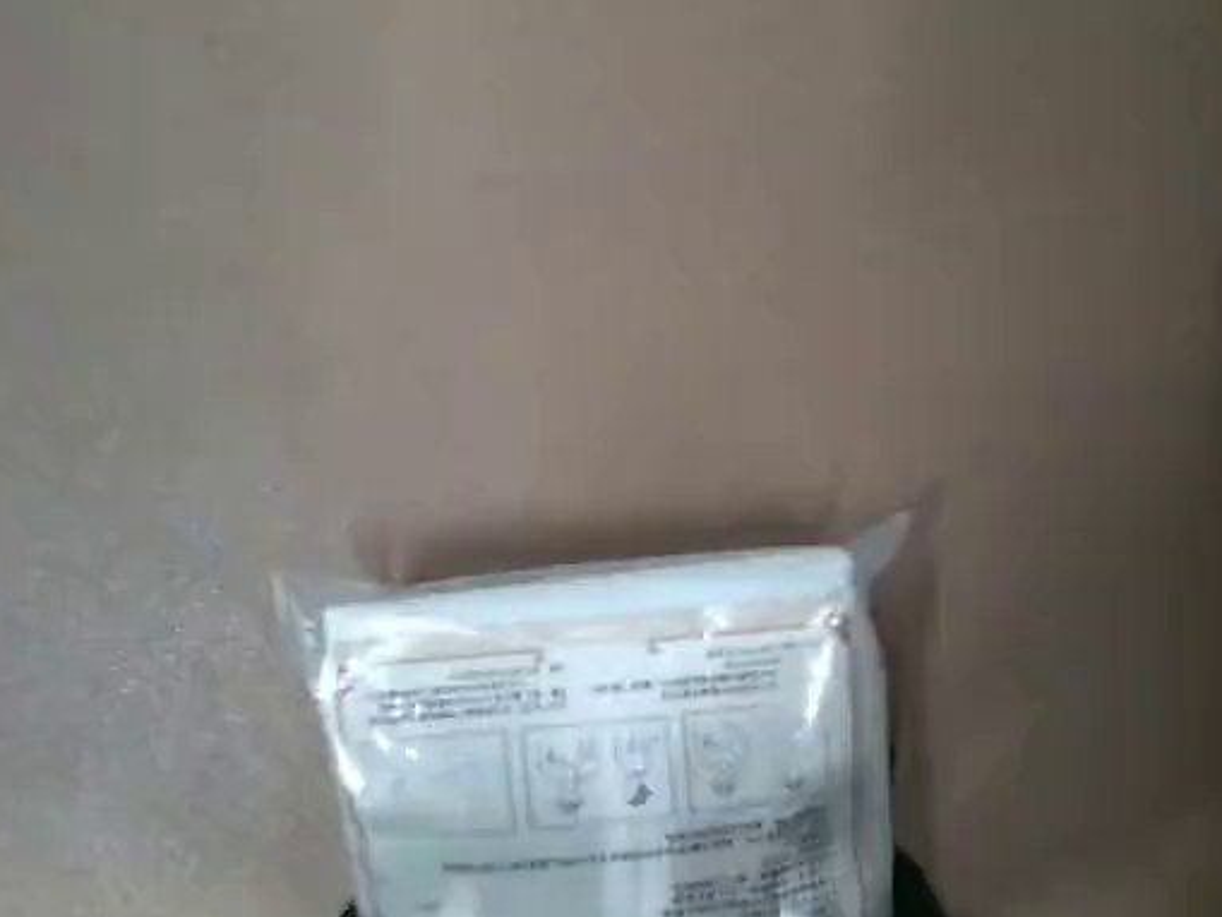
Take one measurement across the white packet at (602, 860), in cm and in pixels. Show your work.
True size ≈ 6.8 cm
Endpoints: (360, 894), (890, 820)
Size in the image = √((890 - 360)² + (894 - 820)²) = 535 px
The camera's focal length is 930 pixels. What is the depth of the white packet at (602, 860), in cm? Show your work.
Depth = focal length · true size / size in the image = 930 · 6.8 / 535 = 11.8 cm
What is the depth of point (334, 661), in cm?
11.3
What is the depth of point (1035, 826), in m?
0.142
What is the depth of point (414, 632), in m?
0.111
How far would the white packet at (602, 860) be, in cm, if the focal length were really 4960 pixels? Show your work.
Depth = focal length · true size / size in the image = 4960 · 6.8 / 535 = 63.0 cm
